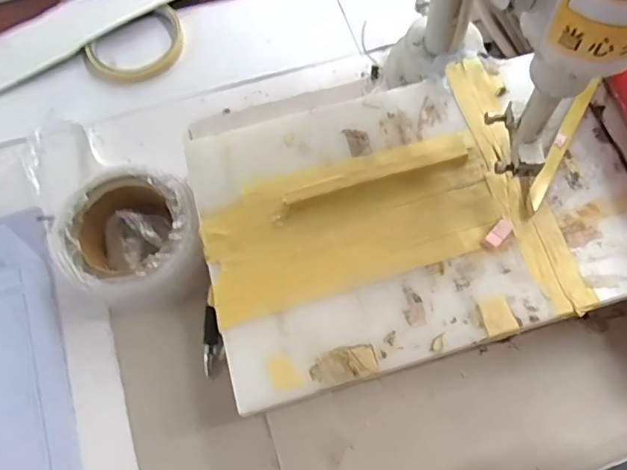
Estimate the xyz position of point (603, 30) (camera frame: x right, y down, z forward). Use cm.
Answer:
(11.6, -8.1, 19.9)

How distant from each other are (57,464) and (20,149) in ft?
0.858

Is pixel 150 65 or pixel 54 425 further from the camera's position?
pixel 150 65

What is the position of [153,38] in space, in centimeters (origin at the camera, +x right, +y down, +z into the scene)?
(-14.6, -18.2, 49.7)

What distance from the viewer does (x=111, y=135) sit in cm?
46.8

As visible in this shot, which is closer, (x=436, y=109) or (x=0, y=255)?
(x=436, y=109)

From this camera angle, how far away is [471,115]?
37.9cm

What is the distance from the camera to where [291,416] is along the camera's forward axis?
36.6cm

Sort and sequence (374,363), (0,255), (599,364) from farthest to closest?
(0,255)
(599,364)
(374,363)

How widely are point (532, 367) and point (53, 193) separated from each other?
1.322 ft

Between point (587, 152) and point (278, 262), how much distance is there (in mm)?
233

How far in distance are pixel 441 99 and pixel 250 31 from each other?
0.212 meters

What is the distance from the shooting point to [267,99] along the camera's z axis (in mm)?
470

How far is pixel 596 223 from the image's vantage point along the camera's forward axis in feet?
1.109

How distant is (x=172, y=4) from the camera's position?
19.80 inches

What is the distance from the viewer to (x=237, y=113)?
18.24 inches

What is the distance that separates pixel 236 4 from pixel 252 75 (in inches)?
3.12

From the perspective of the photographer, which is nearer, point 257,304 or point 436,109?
point 257,304

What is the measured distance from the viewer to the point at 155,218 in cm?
41.0

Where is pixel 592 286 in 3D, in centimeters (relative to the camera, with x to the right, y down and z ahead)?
(18.2, 3.4, 32.3)

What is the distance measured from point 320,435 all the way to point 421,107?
0.249 meters

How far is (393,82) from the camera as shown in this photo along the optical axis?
434 millimetres

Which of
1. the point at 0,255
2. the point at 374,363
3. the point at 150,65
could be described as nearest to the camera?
the point at 374,363
